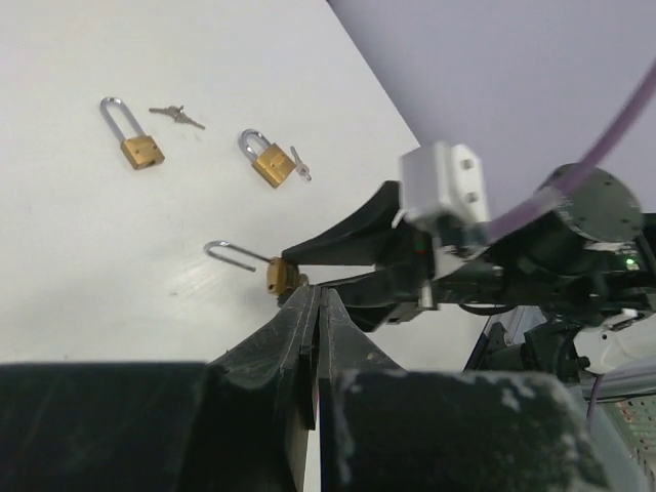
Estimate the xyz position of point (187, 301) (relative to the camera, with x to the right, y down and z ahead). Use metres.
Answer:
(-0.127, 0.045, 0.350)

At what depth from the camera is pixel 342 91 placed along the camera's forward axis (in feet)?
2.213

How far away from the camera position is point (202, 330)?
348 mm

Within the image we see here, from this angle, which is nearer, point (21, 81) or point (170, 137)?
point (21, 81)

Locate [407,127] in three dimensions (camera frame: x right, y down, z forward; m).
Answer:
(0.147, -0.239, 0.783)

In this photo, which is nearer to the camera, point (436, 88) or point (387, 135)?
point (387, 135)

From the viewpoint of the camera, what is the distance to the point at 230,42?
1.748ft

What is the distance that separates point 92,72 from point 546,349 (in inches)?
24.28

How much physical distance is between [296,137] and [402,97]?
1.267 feet

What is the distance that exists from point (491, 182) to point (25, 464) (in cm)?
85.5

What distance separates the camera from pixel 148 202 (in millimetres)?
363

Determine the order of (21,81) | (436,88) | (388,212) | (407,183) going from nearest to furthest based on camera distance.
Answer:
(407,183) → (388,212) → (21,81) → (436,88)

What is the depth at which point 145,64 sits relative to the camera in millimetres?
424

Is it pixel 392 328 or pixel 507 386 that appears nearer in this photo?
pixel 507 386

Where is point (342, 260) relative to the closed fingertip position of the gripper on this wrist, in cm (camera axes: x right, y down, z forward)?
(1.3, -0.7, 17.7)

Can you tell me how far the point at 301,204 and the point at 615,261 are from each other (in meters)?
0.329

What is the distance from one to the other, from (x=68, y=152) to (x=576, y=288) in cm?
41.3

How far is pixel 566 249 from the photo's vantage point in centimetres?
22.7

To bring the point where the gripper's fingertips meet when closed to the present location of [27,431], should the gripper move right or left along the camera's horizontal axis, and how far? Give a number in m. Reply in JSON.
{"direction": "left", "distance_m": 0.020}

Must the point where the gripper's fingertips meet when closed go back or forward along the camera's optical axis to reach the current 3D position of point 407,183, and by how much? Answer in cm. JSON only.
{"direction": "forward", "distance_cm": 6.3}

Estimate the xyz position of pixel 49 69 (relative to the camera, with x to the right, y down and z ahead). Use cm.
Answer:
(-25.1, -16.1, 35.2)

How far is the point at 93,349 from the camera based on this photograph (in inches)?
11.38

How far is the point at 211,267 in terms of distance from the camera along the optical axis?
379mm

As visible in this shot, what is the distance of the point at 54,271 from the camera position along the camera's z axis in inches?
11.53

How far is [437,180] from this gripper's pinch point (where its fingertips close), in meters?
0.090

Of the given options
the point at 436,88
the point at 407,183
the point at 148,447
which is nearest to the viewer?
the point at 148,447

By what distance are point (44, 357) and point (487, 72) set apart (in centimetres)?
77.2
